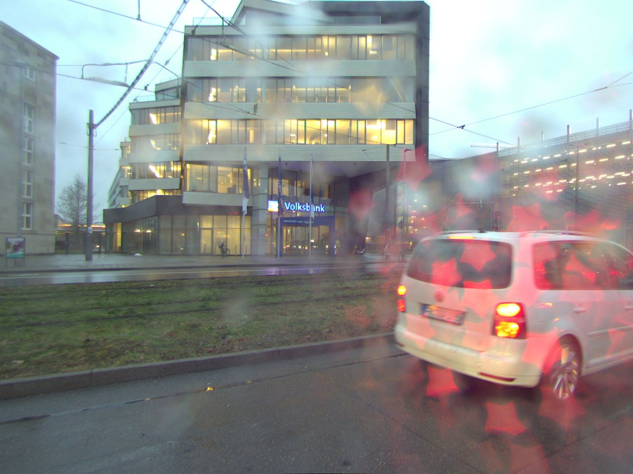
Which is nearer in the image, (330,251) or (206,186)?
(206,186)

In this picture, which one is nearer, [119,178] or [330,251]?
[330,251]

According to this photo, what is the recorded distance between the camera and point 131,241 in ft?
158

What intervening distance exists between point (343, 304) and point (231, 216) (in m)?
31.7

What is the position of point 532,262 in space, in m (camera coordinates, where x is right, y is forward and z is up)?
(1.94, 3.44, -0.22)

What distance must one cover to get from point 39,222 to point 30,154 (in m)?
4.96

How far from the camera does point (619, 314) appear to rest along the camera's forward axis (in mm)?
4089

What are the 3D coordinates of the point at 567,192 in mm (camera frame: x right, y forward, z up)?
(50871, 77745, 8641)

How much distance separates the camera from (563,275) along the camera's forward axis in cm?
365

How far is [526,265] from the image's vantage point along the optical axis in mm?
3459

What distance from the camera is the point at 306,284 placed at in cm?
1188

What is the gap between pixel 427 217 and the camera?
3249 cm

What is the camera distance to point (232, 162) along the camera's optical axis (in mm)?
37059

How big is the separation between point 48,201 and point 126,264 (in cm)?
1874

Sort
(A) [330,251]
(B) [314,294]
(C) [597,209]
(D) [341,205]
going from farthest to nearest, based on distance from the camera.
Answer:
(C) [597,209] > (D) [341,205] > (A) [330,251] > (B) [314,294]

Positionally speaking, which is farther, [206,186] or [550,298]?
[206,186]

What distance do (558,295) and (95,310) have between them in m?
7.56

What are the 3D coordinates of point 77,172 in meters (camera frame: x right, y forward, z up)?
(-44.88, 74.47, 11.61)

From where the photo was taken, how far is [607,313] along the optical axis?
13.2 ft

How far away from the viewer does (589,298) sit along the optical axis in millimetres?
3851

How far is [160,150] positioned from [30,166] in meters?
25.0

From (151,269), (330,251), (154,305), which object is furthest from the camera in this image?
(330,251)

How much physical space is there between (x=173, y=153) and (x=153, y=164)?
3.36 metres
